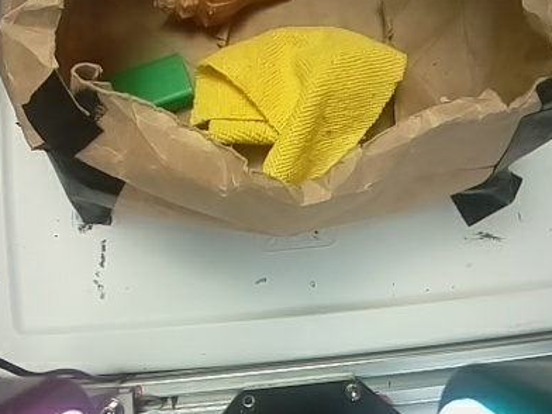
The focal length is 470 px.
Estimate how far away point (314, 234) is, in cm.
28.3
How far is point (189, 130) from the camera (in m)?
0.159
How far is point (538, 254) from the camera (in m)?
0.280
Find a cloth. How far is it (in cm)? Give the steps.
Pixel: (310, 90)
Edges: (227, 47), (365, 133)
Apparent size = √((365 - 227)² + (133 - 47)²) = 163 px
True size ≈ 9.3 cm
Distance from the camera = focal length · true size / apparent size = 470 · 9.3 / 163 = 26.8 cm
